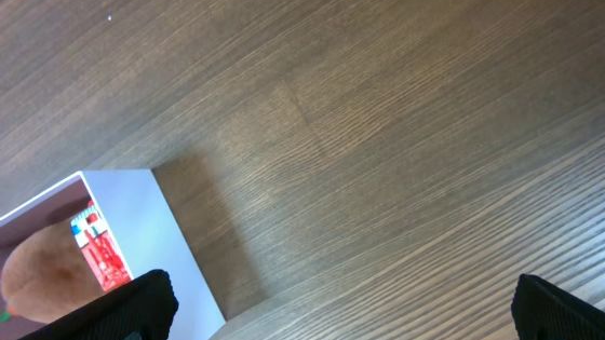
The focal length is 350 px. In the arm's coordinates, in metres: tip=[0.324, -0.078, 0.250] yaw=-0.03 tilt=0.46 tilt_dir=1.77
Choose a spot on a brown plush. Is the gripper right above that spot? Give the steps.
Brown plush: at (49, 284)
Going straight down, the gripper lands at: (372, 199)
Gap right in the picture ≈ -0.295 m
Gap up in the picture ≈ -0.078 m
Picture right, in the arm's axes = (cos(yaw), sin(yaw)) = (cos(-0.03), sin(-0.03)) = (1.000, -0.030)
Picture up, in the arm's axes = (-sin(yaw), cos(yaw)) = (0.030, 1.000)
Move = gap right × picture right + gap up × picture up = -0.295 × (1.000, -0.030) + (-0.078) × (0.030, 1.000) = (-0.297, -0.069) m
Goal = tip + move = (0.324, -0.078) + (-0.297, -0.069) = (0.027, -0.147) m
Length of the move = √((-0.297)² + (-0.069)²) = 0.305 m
Lined up (within 0.02 m)? 0.305 ≥ 0.02, so no
